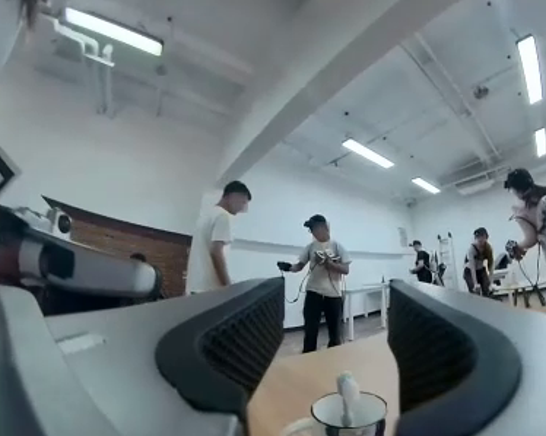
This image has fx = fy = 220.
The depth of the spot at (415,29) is 0.63 m.
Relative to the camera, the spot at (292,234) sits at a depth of 3.34 m.
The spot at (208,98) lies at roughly 2.64 m from the camera.
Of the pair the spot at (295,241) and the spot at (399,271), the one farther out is the spot at (399,271).
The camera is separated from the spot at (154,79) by 2.36 m.
